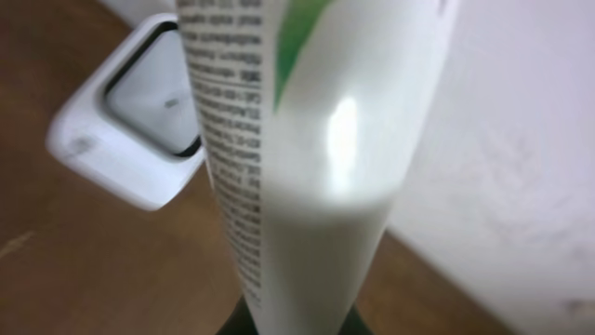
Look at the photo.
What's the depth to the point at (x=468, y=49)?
21.8 cm
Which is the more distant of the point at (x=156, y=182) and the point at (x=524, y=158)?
The point at (x=524, y=158)
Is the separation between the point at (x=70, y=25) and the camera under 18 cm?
No
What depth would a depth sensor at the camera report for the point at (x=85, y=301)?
21.9 cm
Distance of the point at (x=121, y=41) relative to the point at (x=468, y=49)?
30.4 cm
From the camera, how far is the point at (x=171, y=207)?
27.4 cm
